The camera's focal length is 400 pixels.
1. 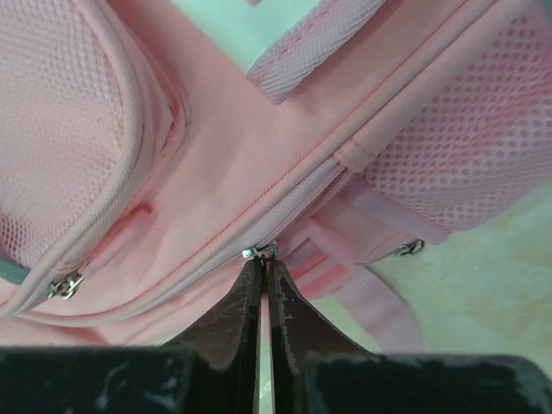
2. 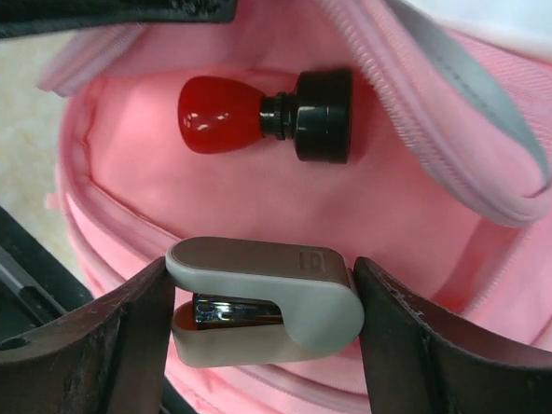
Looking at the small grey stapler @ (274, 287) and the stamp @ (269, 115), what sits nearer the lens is the small grey stapler.
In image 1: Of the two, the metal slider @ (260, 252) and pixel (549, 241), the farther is pixel (549, 241).
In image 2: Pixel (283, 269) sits 12.6 centimeters from the camera.
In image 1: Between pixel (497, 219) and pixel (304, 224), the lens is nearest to pixel (304, 224).
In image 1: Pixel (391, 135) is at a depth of 12.0 centimeters.
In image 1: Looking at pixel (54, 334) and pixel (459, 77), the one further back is pixel (54, 334).
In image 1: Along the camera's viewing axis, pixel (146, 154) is 13.3 centimeters out.
